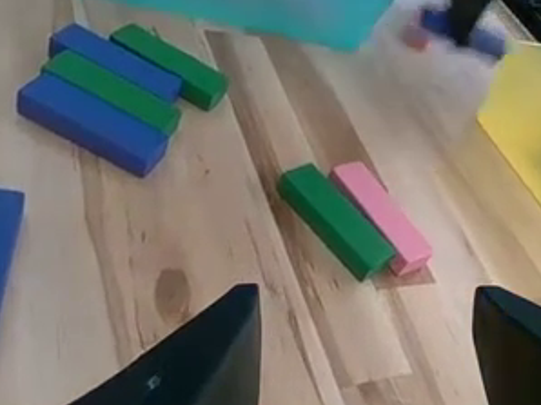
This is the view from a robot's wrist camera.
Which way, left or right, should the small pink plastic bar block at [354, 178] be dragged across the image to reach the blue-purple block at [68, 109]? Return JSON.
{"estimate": "left"}
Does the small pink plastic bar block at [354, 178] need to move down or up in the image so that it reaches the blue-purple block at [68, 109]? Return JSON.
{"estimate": "up"}
